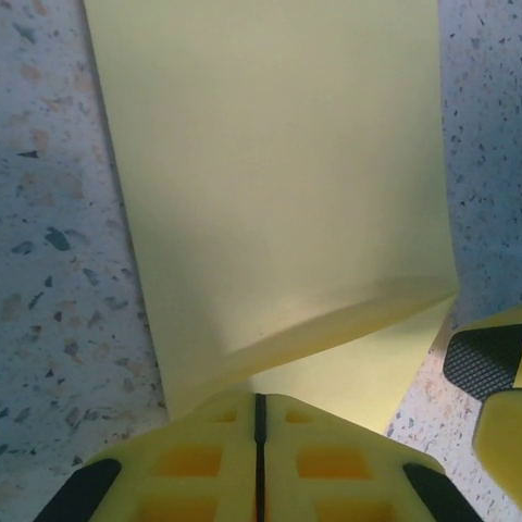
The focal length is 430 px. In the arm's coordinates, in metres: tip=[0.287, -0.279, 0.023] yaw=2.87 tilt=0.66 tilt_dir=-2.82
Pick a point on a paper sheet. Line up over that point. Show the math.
Paper sheet: pixel (275, 124)
Where the gripper would land: (233, 395)
Offset right in the image ≈ 0.011 m
Offset up in the image ≈ 0.065 m
Image right, in the arm's axes = (cos(yaw), sin(yaw)) = (cos(2.87), sin(2.87)) = (-0.963, 0.268)
Image up, in the arm's axes = (-sin(yaw), cos(yaw)) = (-0.268, -0.963)
Move = offset right × image right + offset up × image up = 0.011 × (-0.963, 0.268) + 0.065 × (-0.268, -0.963) = (-0.028, -0.060) m
Goal = tip + move = (0.287, -0.279) + (-0.028, -0.060) = (0.259, -0.339) m
Distance to move = √((-0.028)² + (-0.060)²) = 0.066 m
Lined up to begin with (within 0.02 m)? 0.066 ≥ 0.02, so no
